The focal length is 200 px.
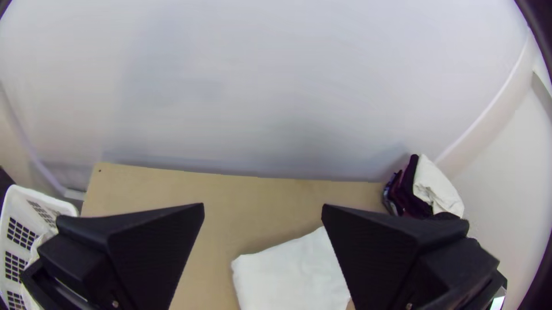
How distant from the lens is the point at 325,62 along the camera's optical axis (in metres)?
0.335

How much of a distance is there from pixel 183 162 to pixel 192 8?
1.326ft

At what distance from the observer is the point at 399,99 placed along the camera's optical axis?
41.8 centimetres

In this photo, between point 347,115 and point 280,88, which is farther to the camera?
point 347,115

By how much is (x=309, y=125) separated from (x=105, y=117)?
1.652 feet

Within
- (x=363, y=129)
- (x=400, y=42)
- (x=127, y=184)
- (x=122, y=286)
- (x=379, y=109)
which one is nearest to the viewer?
(x=122, y=286)

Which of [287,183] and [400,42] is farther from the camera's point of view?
[287,183]

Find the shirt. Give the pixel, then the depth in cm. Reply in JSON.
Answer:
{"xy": [294, 272], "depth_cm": 37.2}

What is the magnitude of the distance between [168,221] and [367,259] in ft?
0.257

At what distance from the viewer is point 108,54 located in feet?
0.795

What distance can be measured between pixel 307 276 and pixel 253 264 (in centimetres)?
13.2

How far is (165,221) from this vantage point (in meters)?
0.066

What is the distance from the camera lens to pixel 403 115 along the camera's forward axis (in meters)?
0.468

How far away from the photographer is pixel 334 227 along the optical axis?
0.293 feet

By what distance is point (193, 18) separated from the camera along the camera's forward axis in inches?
9.35

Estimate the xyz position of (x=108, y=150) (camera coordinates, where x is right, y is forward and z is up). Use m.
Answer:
(-0.438, 0.441, 0.025)

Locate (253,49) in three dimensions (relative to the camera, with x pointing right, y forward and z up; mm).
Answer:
(-15, 303, 187)

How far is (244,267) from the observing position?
0.325 meters
